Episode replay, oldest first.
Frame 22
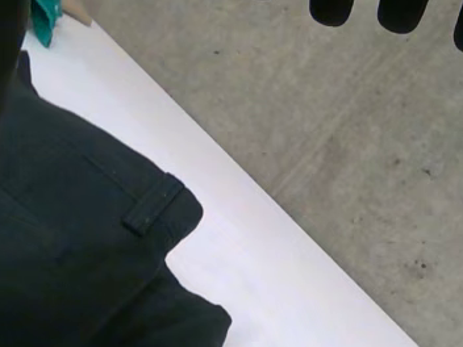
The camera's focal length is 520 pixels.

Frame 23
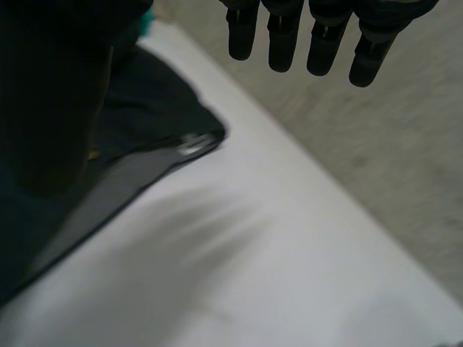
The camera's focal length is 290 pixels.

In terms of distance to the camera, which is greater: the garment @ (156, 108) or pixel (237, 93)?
I think pixel (237, 93).
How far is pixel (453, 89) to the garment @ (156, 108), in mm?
Just about 535 mm.
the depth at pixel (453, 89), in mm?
Around 518 mm.
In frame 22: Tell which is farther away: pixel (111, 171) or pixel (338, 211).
Pixel (338, 211) sits farther back.
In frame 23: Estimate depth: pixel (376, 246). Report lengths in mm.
Looks like 525 mm.
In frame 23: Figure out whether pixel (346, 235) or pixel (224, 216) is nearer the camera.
Going with pixel (224, 216).
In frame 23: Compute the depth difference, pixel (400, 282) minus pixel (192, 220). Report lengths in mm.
178 mm farther.
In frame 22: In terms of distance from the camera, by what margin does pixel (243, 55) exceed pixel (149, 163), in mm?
My estimate is 462 mm.
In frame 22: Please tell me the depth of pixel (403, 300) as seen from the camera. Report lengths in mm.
Looks like 657 mm.
